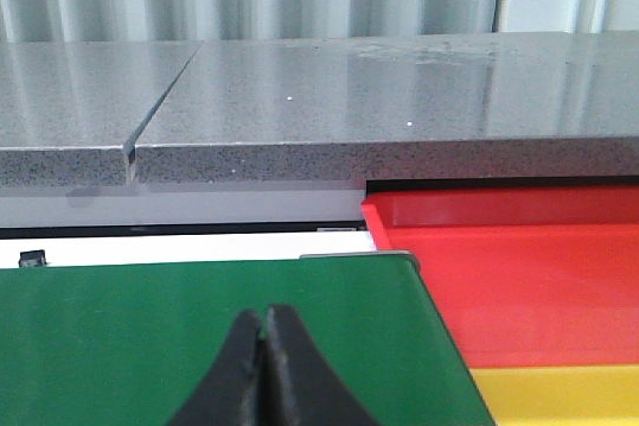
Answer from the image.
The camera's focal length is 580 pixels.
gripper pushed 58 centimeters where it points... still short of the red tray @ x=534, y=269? No.
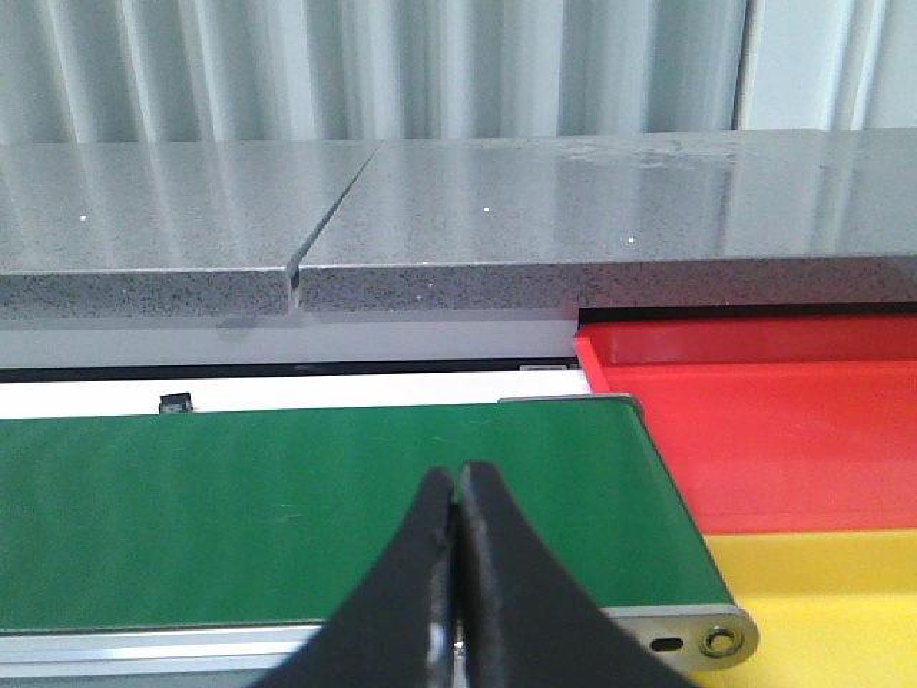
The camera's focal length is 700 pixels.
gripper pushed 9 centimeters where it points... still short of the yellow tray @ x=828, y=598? Yes.
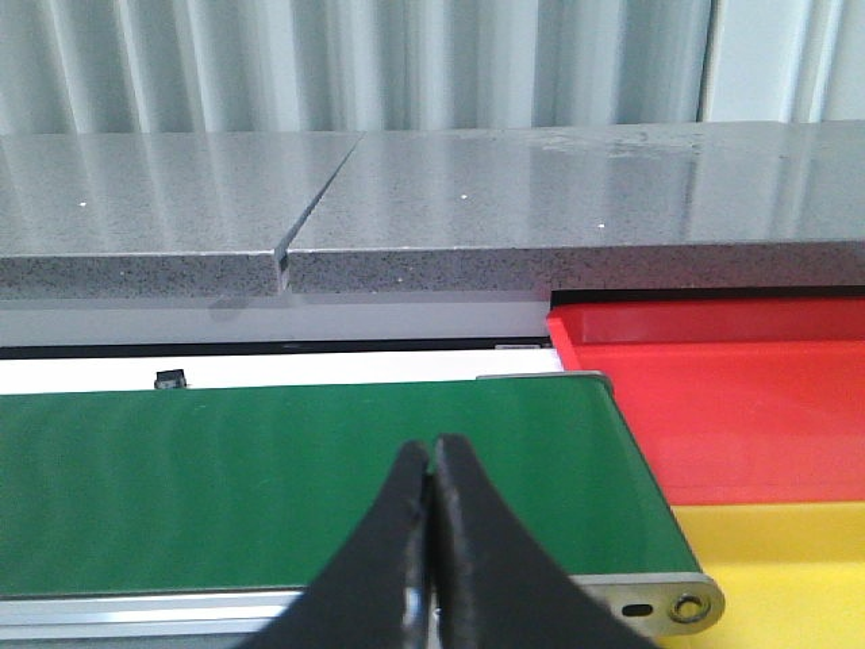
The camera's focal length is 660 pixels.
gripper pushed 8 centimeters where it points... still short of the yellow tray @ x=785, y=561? Yes.
